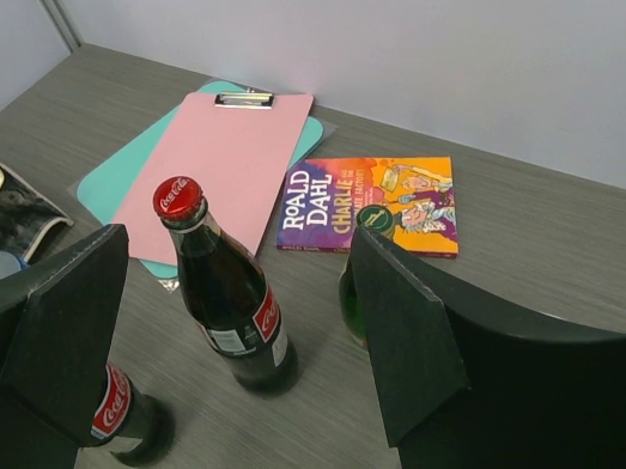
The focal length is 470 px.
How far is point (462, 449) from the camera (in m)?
0.077
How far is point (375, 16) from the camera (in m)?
0.526
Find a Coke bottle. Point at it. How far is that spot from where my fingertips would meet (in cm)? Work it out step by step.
Where the fingertips would meet: at (238, 237), depth ≈ 14.9 cm
Coke bottle: at (228, 308), depth ≈ 31.1 cm
Forward = object depth − fingertip depth = 31.1 − 14.9 = 16.2 cm
Right of the fingertips ≈ -1.0 cm
Down from the fingertips ≈ 6.6 cm
Straight-line distance = √(forward² + right² + down²) = √(16.2² + (-1.0)² + 6.6²) = 17.5 cm
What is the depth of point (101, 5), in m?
0.828
